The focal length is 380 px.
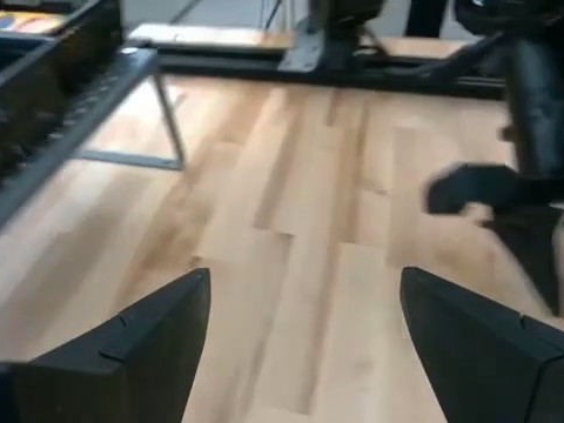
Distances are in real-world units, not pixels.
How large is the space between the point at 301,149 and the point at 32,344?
33.0cm

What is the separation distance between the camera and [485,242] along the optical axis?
350mm

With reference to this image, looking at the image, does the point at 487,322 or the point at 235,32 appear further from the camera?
the point at 235,32

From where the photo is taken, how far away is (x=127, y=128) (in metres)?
0.506

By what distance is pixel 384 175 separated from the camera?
0.419 metres

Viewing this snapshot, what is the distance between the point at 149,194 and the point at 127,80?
0.133m

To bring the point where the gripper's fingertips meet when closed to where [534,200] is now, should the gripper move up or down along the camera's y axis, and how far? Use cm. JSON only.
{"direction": "up", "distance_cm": 2.7}

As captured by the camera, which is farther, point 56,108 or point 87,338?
point 56,108

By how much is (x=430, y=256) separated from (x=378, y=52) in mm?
351

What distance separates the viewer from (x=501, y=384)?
68 millimetres

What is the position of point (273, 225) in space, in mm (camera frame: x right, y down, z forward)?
(-9, 13, 377)

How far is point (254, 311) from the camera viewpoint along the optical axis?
31.2 cm

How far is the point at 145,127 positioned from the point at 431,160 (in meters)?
0.363

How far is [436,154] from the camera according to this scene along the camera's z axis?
17.34 inches

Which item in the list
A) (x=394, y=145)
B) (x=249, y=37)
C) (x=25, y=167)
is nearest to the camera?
(x=25, y=167)

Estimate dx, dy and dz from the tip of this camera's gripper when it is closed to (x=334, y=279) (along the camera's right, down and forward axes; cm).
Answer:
(3.8, 3.8, 22.1)

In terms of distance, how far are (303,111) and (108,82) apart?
0.880 feet

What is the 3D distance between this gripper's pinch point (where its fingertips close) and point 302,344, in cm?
20.0

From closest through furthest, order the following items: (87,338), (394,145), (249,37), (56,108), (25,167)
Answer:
(87,338) < (25,167) < (56,108) < (394,145) < (249,37)

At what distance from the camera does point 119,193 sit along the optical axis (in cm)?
41.8

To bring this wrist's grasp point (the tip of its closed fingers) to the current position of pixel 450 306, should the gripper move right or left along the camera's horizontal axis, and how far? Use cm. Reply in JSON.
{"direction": "right", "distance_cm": 2.9}

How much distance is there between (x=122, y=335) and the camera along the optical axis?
0.065 m

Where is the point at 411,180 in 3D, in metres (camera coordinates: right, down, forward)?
(0.139, -0.033, 0.413)

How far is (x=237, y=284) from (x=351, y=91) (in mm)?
345

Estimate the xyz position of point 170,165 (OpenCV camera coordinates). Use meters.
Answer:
(-0.131, -0.055, 0.447)

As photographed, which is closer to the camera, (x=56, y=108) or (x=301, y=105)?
(x=56, y=108)

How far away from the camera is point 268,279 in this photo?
0.334 metres
